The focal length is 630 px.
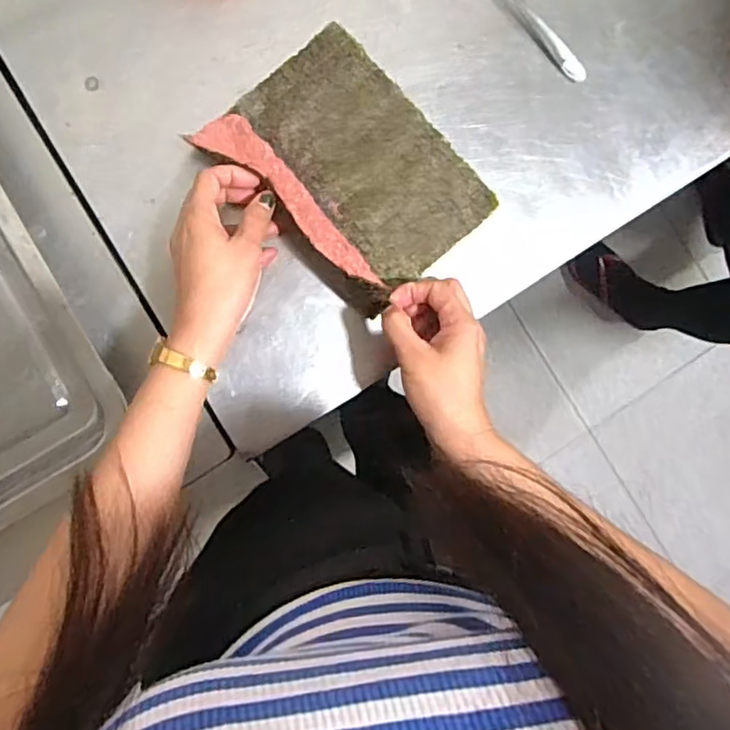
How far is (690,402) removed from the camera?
1.41 m

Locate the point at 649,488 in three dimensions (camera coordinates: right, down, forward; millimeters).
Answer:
(579, 238, 1405)

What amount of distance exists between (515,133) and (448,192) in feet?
0.25

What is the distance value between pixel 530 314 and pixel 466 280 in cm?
88.3

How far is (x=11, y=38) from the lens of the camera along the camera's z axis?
0.43m

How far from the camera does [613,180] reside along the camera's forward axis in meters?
0.52

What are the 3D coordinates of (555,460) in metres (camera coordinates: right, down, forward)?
(0.388, 0.185, 1.387)

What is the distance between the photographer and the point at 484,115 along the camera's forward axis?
49.7 cm

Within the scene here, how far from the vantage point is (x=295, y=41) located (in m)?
0.47

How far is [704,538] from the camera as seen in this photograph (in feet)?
4.68

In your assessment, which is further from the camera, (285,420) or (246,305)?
(285,420)

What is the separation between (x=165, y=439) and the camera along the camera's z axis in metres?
0.36

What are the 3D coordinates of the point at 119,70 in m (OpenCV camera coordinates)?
(-0.195, -0.234, 0.454)

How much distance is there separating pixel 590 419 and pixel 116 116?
117.4 centimetres

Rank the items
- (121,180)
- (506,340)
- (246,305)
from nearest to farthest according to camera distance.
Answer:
(246,305) → (121,180) → (506,340)

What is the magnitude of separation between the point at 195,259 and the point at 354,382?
0.16 meters

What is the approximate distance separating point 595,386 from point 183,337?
1.15m

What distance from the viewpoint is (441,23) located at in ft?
1.58

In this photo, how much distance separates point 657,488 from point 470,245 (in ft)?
3.60

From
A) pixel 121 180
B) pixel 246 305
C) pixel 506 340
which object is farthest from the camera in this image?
pixel 506 340

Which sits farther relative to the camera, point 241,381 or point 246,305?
point 241,381

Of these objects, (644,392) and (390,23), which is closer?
(390,23)

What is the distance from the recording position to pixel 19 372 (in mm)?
470
